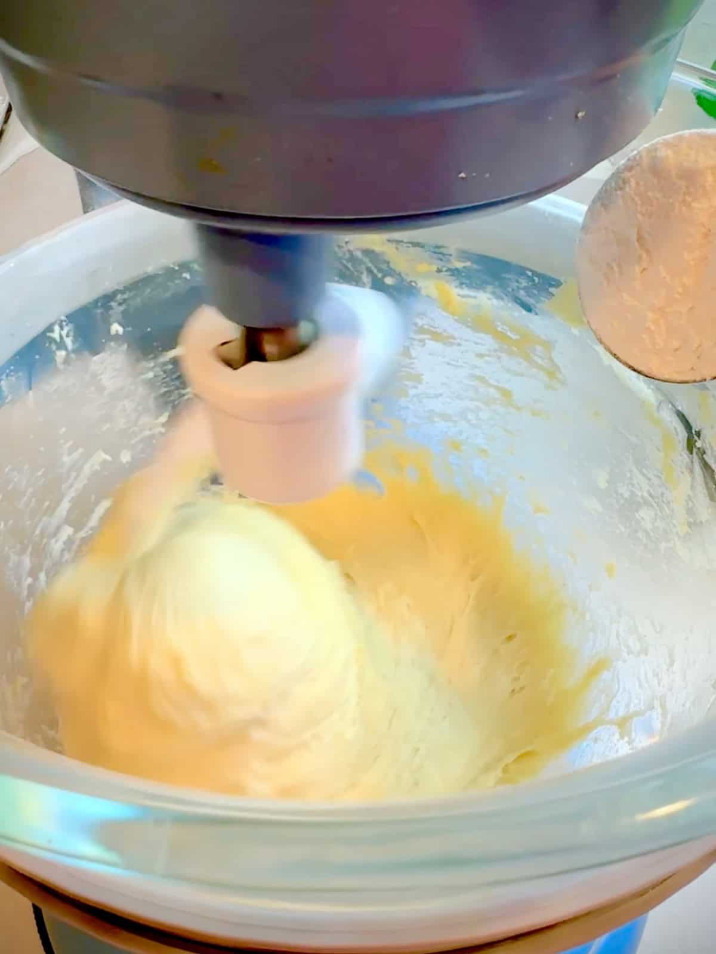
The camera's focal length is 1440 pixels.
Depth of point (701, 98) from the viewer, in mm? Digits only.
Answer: 426
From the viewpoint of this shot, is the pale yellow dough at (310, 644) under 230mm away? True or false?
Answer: False.
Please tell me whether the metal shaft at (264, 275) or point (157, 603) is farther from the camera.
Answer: point (157, 603)
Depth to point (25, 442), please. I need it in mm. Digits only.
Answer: 445
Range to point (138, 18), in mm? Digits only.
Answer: 245
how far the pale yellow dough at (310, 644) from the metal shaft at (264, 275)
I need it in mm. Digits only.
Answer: 194
